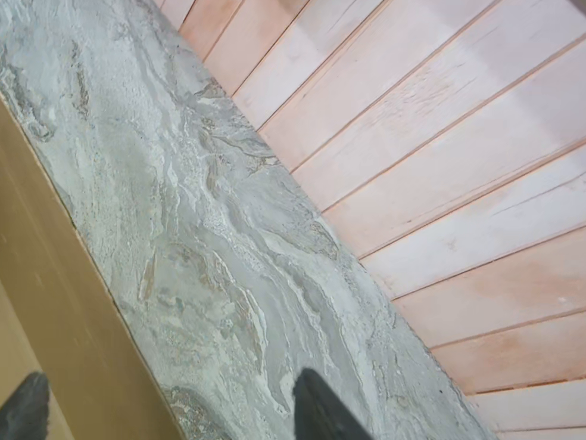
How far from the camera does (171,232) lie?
444 mm

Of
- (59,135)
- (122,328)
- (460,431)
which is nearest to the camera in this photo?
(122,328)

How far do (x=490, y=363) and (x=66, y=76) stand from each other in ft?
2.043

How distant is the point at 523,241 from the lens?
528mm

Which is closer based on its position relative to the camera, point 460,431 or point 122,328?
point 122,328

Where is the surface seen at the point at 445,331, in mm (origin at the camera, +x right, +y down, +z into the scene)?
(180, 128, 619)

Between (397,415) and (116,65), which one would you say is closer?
(116,65)

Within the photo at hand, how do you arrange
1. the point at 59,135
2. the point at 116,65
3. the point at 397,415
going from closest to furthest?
1. the point at 59,135
2. the point at 116,65
3. the point at 397,415

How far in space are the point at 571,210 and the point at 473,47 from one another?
0.176 m

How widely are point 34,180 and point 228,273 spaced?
32.8 cm

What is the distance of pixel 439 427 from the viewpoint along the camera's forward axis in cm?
58.6

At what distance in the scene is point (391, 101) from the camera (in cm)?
51.8

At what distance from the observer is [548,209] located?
50.5 cm

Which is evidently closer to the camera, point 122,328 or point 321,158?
point 122,328

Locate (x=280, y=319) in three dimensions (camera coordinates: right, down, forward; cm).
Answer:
(-2.1, 10.5, 49.5)

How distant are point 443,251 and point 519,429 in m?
0.227

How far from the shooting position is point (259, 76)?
22.67 inches

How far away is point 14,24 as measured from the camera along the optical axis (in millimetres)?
408

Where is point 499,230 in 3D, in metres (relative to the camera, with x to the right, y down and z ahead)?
(0.212, 0.005, 0.533)

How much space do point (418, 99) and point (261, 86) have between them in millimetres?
203

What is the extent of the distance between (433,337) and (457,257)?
0.395 feet

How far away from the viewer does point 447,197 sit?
541 mm

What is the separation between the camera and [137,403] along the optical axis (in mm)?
164
